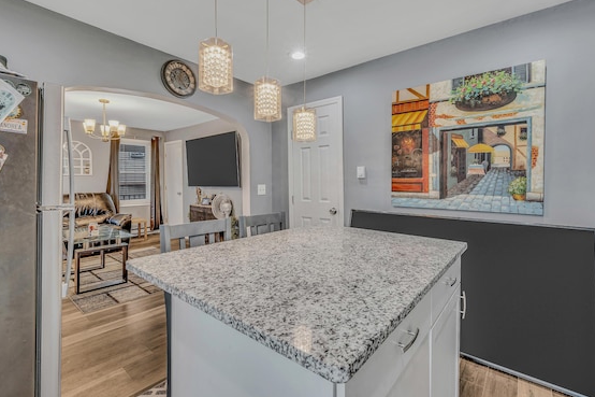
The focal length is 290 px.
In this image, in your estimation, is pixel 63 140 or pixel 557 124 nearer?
pixel 63 140

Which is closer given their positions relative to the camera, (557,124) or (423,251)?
(423,251)

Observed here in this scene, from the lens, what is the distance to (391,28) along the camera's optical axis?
2.23 m

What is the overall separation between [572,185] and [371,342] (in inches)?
86.5

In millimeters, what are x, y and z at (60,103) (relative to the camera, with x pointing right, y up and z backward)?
(-1159, 461, -1365)

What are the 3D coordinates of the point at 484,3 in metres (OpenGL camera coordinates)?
(1.25, 1.30, -1.96)

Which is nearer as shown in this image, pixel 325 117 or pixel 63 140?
pixel 63 140

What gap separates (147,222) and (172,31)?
5.43 m

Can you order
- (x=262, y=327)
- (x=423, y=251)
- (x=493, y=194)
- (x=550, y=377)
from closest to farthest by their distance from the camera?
(x=262, y=327) < (x=423, y=251) < (x=550, y=377) < (x=493, y=194)

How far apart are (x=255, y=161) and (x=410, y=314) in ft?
9.75

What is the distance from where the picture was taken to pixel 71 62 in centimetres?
205

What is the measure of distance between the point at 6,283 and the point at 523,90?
3.21 m

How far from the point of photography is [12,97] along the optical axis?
119 cm

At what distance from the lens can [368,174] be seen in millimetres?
2919

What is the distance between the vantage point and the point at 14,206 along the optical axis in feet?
3.92

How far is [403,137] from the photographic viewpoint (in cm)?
267

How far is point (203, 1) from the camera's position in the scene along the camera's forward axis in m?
1.85

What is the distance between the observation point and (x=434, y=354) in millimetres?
1145

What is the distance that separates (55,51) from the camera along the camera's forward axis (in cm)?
198

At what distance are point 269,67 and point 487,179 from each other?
2223mm

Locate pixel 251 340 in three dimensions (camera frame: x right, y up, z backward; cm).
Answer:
(-12, -38, -77)

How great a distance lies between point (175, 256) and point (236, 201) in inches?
141

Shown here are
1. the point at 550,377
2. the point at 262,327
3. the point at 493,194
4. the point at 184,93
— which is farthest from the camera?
the point at 184,93
